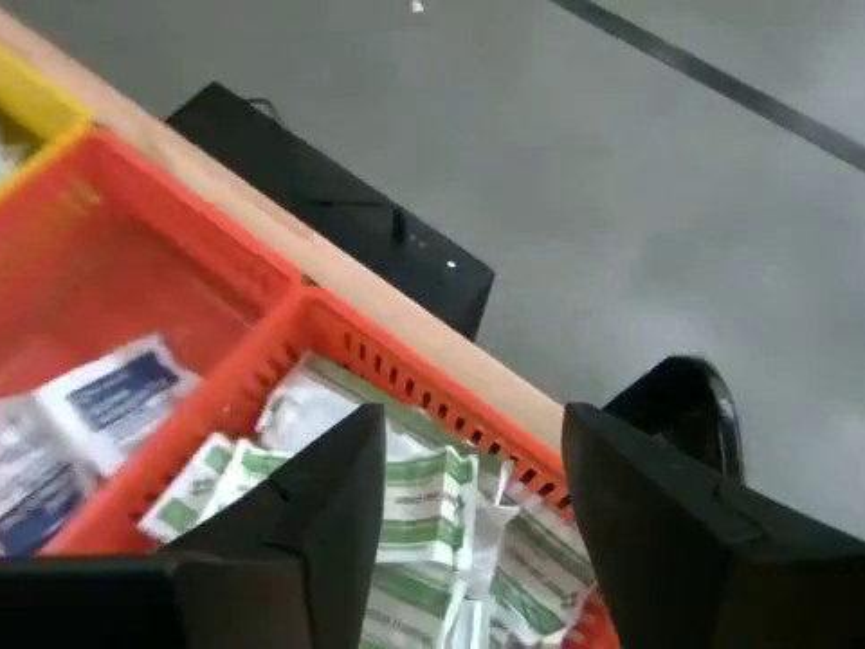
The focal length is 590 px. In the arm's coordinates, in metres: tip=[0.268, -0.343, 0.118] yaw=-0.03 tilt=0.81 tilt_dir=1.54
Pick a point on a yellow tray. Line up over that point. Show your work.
Yellow tray: at (42, 118)
Where the gripper would land: (459, 490)
Error right in the picture ≈ -0.172 m
Error up in the picture ≈ 0.153 m
Picture right, in the arm's axes = (cos(yaw), sin(yaw)) = (cos(-0.03), sin(-0.03)) = (1.000, -0.030)
Picture up, in the arm's axes = (-sin(yaw), cos(yaw)) = (0.030, 1.000)
Move = error right × picture right + error up × picture up = -0.172 × (1.000, -0.030) + 0.153 × (0.030, 1.000) = (-0.167, 0.158) m
Target = tip + move = (0.268, -0.343) + (-0.167, 0.158) = (0.101, -0.185) m
Length of the move = √((-0.167)² + 0.158²) = 0.230 m
Already lined up (within 0.02 m)? 0.230 ≥ 0.02, so no
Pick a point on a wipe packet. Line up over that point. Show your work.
Wipe packet: at (170, 520)
Where the gripper would land: (459, 490)
Error right in the picture ≈ -0.084 m
Error up in the picture ≈ -0.009 m
Picture right, in the arm's axes = (cos(yaw), sin(yaw)) = (cos(-0.03), sin(-0.03)) = (1.000, -0.030)
Picture up, in the arm's axes = (-sin(yaw), cos(yaw)) = (0.030, 1.000)
Move = error right × picture right + error up × picture up = -0.084 × (1.000, -0.030) + (-0.009) × (0.030, 1.000) = (-0.084, -0.006) m
Target = tip + move = (0.268, -0.343) + (-0.084, -0.006) = (0.184, -0.349) m
Length of the move = √((-0.084)² + (-0.006)²) = 0.084 m
Already lined up (within 0.02 m)? 0.084 ≥ 0.02, so no
